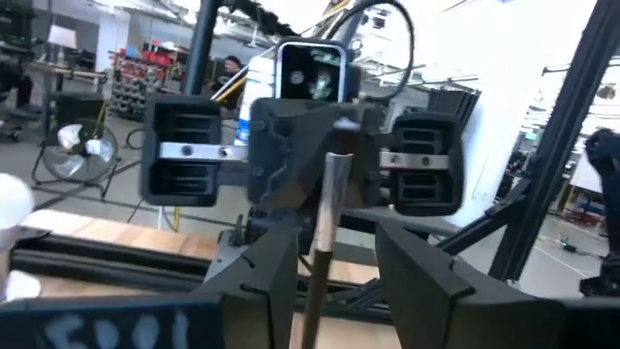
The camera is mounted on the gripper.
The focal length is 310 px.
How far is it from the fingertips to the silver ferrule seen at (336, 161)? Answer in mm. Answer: Around 28 mm, I'd say.
